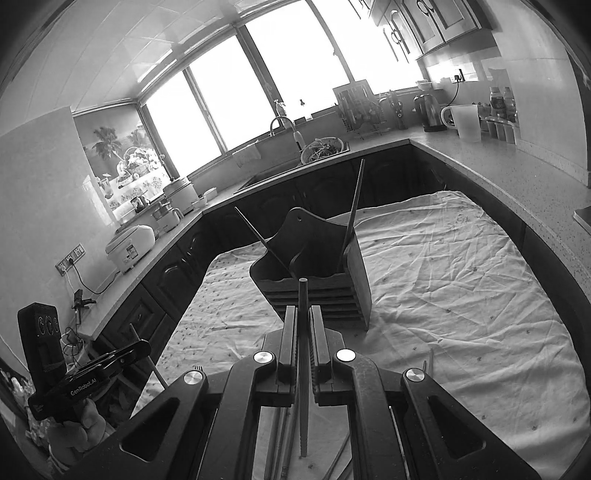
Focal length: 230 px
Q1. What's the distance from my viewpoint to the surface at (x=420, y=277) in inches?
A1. 13.7 inches

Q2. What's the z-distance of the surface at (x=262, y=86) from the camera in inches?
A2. 61.1 inches

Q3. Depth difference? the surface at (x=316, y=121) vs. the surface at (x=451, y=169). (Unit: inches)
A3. 35.6 inches

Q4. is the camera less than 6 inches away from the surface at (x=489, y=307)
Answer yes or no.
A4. no

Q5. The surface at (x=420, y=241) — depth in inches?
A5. 16.7 inches

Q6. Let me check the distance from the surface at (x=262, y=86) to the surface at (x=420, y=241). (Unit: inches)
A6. 74.5 inches

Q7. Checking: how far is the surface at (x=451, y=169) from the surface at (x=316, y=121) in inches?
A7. 48.0 inches

